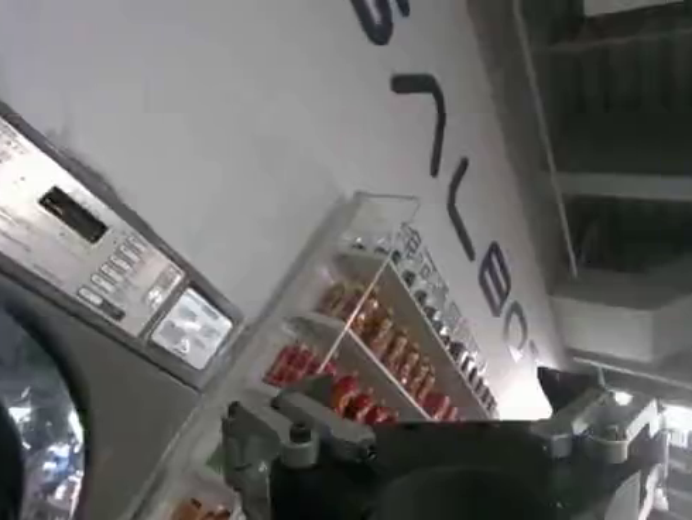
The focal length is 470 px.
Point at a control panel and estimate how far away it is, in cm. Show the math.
Pixel: (89, 240)
Edges: (46, 281), (107, 206)
Size in pixels = sqrt((107 - 46)^2 + (281 - 206)^2) = 97 px
Real size: about 10.6 cm
Distance from the camera = focal length * real size / size in pixels = 470 * 10.6 / 97 = 51.4 cm
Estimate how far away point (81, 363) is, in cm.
57.4
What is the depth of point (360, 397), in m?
2.077
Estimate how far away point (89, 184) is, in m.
0.541
